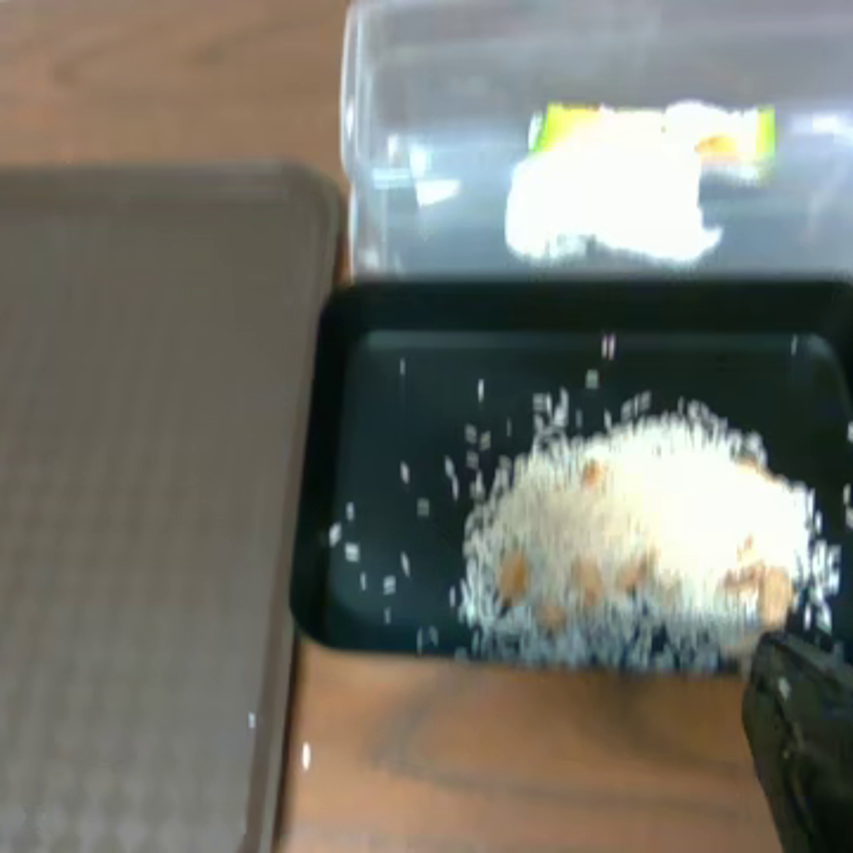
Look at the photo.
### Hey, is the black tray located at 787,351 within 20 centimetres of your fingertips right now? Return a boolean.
false

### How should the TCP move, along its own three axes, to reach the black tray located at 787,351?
right by 22.0 centimetres, then down by 5.7 centimetres, then forward by 29.8 centimetres

